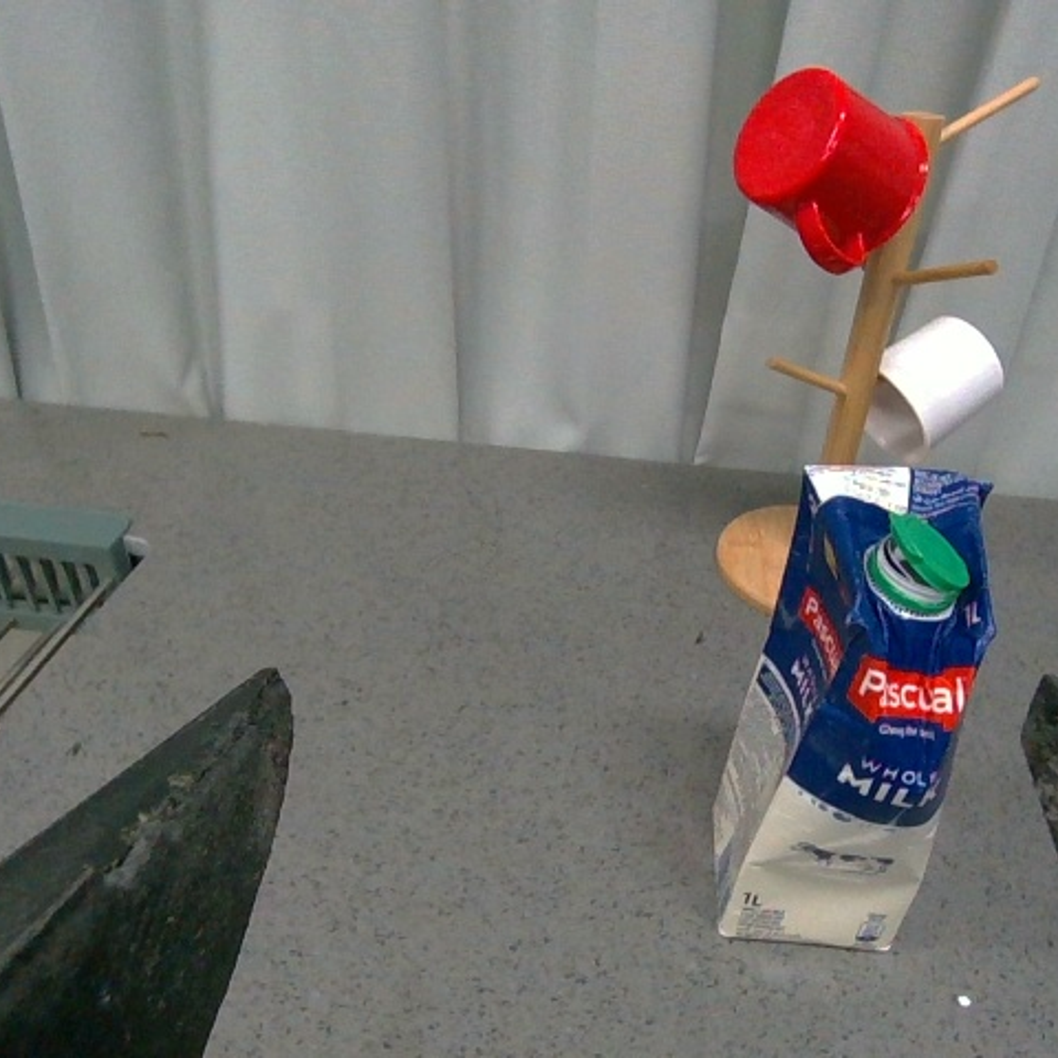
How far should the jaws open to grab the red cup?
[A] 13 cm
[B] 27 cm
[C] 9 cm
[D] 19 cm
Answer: C
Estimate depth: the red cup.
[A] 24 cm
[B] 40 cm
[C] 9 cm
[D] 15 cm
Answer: B
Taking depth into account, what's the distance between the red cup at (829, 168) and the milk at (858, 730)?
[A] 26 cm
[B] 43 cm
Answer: A
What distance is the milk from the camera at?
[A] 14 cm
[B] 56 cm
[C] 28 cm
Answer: C
